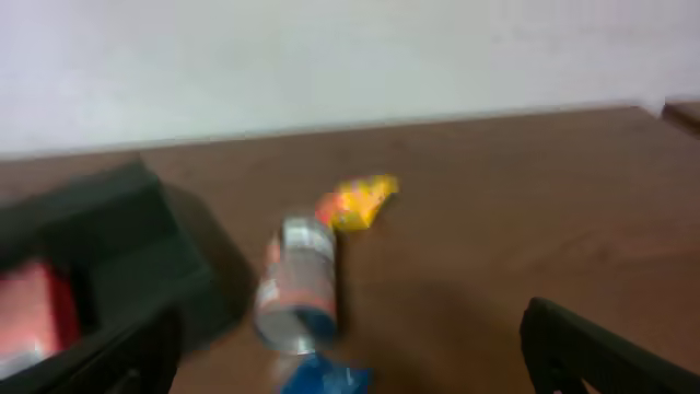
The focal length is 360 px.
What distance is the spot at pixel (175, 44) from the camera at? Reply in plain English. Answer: The spot at pixel (175, 44) sits about 53.2 cm away.
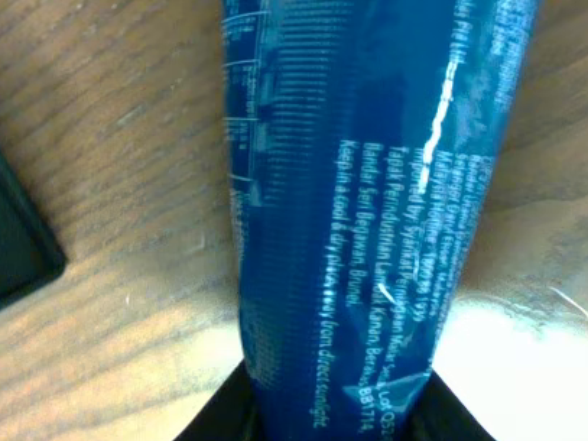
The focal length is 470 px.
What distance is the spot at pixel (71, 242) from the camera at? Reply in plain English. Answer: The spot at pixel (71, 242) sits about 12.3 cm away.
